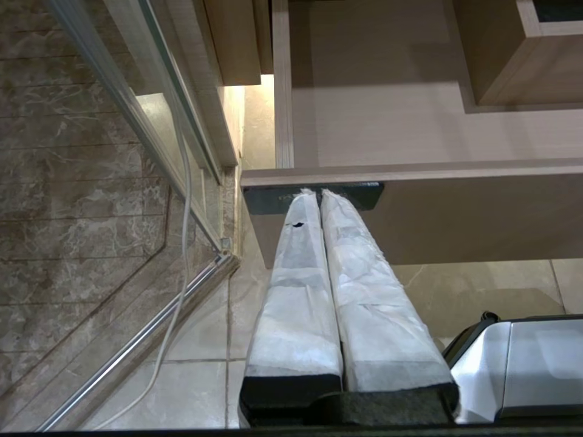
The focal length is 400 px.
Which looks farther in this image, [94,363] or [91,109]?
[91,109]

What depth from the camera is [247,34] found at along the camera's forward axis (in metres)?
0.48

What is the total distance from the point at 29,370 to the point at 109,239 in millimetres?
225

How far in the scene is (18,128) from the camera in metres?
0.72

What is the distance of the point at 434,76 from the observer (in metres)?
0.52

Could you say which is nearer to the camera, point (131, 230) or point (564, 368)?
point (564, 368)

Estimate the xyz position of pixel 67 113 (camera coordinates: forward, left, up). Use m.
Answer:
(0.733, 0.433, 0.202)

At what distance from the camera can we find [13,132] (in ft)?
2.35

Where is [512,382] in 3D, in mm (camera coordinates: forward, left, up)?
(407, -232, -173)

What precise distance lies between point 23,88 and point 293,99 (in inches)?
23.51

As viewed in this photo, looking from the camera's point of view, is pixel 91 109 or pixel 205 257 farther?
pixel 91 109

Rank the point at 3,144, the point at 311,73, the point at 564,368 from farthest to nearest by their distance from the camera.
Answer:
the point at 3,144
the point at 311,73
the point at 564,368

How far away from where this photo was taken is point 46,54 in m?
0.78

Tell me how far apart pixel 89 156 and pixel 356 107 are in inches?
19.57

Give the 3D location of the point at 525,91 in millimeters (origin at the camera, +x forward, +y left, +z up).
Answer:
(473, -281, 153)

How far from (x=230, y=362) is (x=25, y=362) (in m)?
0.31

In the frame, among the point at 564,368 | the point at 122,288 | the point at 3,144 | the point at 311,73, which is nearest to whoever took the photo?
the point at 564,368

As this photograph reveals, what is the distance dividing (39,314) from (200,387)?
0.913 feet

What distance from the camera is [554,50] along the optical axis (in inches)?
16.27

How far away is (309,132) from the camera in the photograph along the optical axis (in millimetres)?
481

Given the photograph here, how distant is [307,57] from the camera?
525 mm

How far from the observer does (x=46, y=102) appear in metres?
0.74

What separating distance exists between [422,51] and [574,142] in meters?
0.22
